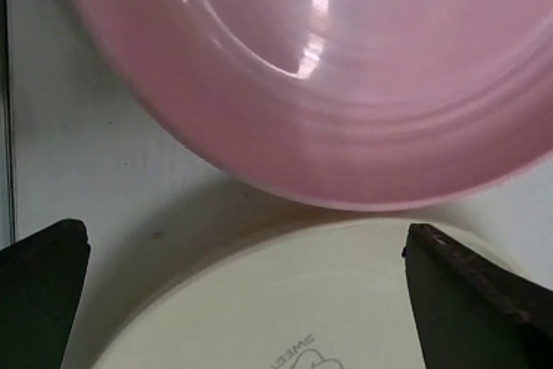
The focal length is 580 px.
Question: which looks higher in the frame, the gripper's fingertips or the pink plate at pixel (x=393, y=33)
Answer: the pink plate at pixel (x=393, y=33)

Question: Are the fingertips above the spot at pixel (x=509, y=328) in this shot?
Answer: yes

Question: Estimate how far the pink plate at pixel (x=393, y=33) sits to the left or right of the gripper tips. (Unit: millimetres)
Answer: right 47

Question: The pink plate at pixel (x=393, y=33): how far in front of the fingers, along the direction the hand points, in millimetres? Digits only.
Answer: 71

